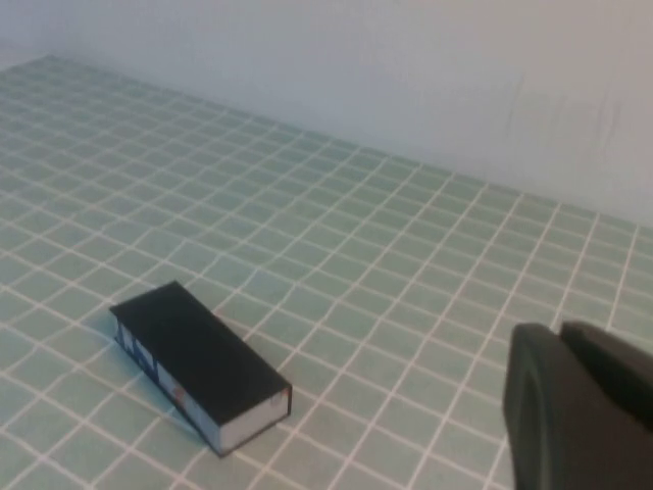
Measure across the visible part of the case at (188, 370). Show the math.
Actual size ≈ 7.4 cm
Edges: (164, 392), (232, 332)
Size in pixels = √((232 - 164)² + (392 - 332)²) = 91 px
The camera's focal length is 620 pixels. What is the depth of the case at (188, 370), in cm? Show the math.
Distance from the camera = focal length × actual size / size in pixels = 620 × 7.4 / 91 = 50.4 cm
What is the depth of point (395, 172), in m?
0.903
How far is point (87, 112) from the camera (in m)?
0.996
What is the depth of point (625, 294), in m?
0.692
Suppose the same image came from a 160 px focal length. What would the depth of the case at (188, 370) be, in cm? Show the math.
Distance from the camera = focal length × actual size / size in pixels = 160 × 7.4 / 91 = 13.0 cm
